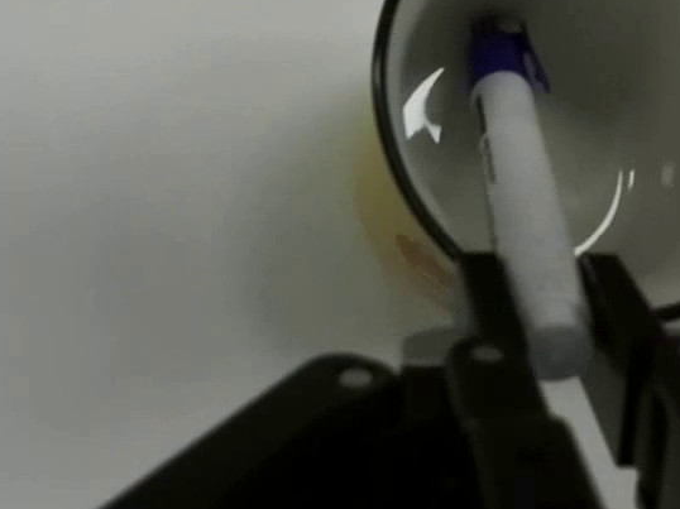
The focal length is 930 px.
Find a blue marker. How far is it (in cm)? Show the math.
Position in the image: (528, 187)
Edges: (488, 205), (558, 192)
Size in pixels = √((558 − 488)² + (205 − 192)²) = 71 px
Actual size ≈ 1.3 cm
Distance = focal length × actual size / size in pixels = 930 × 1.3 / 71 = 17.0 cm
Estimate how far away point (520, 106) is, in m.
0.204
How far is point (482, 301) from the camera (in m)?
0.147
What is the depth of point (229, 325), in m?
0.248
